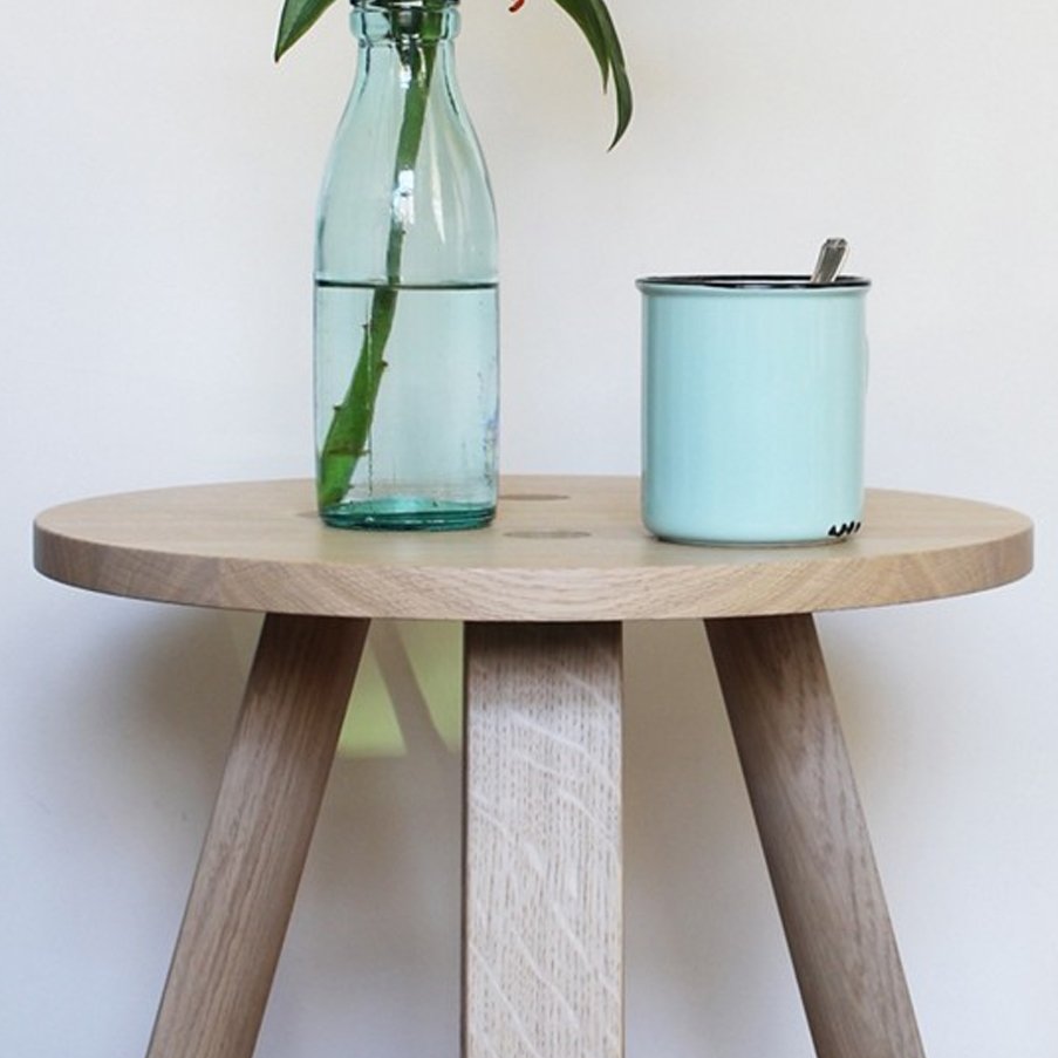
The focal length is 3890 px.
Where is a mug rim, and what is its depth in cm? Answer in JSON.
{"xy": [751, 284], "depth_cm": 144.2}
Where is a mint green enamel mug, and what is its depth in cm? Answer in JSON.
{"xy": [755, 407], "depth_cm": 144.7}
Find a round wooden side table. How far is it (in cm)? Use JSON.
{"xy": [533, 958], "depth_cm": 144.8}
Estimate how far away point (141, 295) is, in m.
1.80
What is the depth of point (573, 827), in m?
1.44
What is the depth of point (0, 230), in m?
1.77
